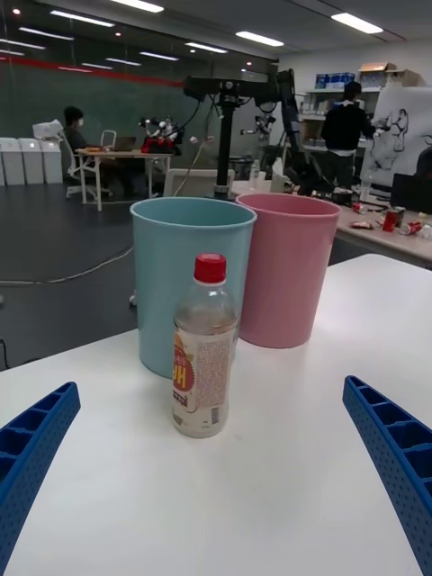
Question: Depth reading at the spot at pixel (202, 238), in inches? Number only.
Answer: 15.7

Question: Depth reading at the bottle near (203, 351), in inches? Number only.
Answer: 13.9

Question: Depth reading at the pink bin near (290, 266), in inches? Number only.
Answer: 20.2

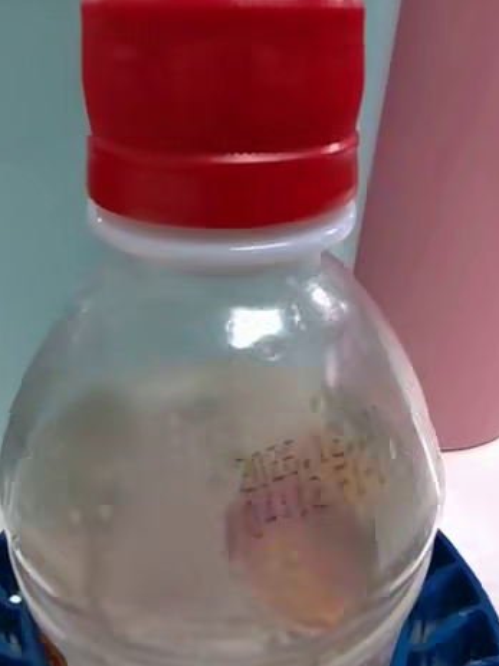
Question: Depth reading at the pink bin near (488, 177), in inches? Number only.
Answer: 8.6

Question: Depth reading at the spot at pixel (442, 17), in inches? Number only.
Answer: 7.7

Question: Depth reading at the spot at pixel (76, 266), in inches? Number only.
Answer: 5.1

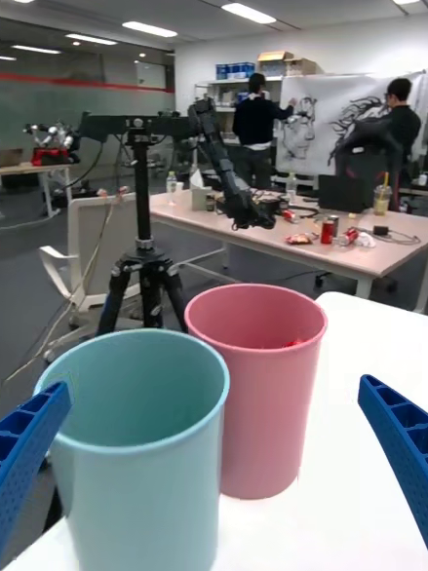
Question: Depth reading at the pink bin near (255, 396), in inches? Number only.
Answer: 15.6

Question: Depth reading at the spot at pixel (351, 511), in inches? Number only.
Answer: 17.9

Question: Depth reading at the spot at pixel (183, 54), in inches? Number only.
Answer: 305.7

